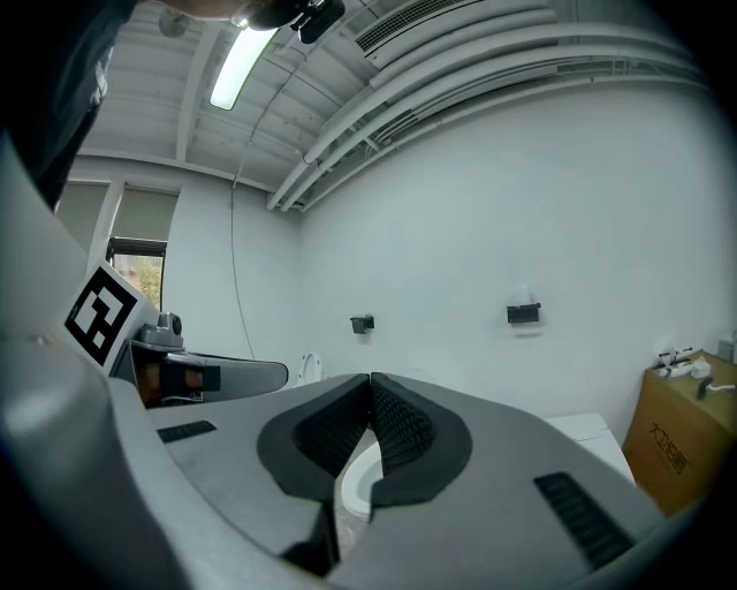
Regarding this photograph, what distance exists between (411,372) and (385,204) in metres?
1.24

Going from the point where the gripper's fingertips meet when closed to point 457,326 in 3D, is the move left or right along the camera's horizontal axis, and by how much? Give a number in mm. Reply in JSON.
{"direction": "right", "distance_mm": 539}

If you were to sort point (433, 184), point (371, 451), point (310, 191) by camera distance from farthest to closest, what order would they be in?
point (310, 191), point (433, 184), point (371, 451)

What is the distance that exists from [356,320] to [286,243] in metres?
1.42

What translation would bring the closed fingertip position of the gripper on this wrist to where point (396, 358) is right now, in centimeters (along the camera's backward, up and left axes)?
(-115.1, -45.7, -20.5)

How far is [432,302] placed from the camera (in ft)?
3.60

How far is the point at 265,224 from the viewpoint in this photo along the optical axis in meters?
1.86

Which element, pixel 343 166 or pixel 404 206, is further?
pixel 343 166

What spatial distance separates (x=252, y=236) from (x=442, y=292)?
203.3cm

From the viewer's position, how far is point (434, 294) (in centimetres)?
108.9

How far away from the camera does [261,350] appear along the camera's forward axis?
167.7 cm

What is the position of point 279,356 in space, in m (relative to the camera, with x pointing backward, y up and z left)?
(-1.799, -0.749, 1.040)

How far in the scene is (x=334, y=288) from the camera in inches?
67.42

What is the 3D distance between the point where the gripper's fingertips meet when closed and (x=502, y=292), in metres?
1.03

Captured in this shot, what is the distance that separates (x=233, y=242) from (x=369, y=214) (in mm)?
1488

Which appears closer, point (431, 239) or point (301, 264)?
point (431, 239)

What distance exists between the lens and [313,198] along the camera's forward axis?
6.297ft

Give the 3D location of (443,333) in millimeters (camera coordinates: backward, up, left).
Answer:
(-1045, -270, -466)

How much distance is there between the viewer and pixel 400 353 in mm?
1243

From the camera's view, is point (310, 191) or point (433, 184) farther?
point (310, 191)

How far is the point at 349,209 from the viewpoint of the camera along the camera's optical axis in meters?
1.61

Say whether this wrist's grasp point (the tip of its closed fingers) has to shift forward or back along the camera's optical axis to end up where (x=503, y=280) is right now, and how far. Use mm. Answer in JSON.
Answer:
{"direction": "forward", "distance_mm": 722}

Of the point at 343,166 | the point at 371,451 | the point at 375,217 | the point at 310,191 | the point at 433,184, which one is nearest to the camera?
the point at 371,451

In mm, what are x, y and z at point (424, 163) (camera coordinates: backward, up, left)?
(-1114, 963, -406)

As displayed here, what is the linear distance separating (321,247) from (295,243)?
20.57 inches

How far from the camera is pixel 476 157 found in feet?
2.88

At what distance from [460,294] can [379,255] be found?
679mm
